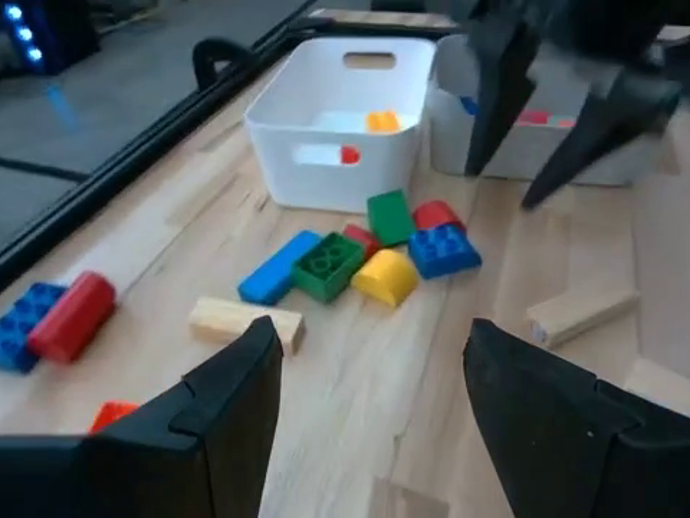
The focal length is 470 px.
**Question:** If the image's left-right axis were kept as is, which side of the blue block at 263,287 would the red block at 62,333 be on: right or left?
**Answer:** Left

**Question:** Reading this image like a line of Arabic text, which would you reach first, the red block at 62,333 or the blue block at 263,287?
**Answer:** The blue block

